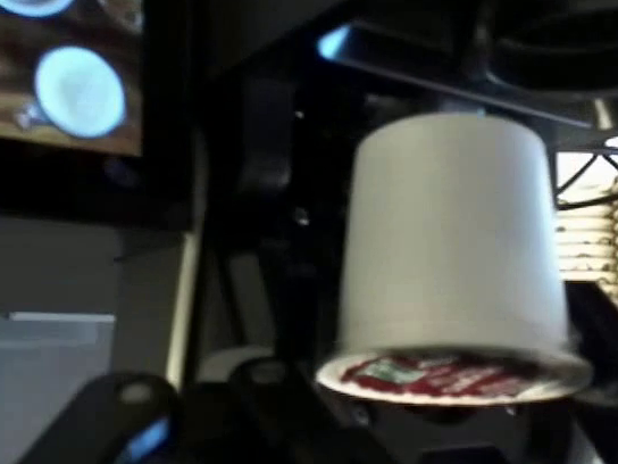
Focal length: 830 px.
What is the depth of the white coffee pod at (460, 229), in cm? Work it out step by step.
Real size ≈ 5.3 cm
Endpoints: (454, 405), (465, 112)
Size in pixels = √((465 − 454)² + (405 − 112)²) = 293 px
Distance from the camera = focal length × real size / size in pixels = 830 × 5.3 / 293 = 15.0 cm
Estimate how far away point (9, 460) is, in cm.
48.5
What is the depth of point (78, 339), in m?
0.521
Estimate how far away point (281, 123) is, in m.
0.185
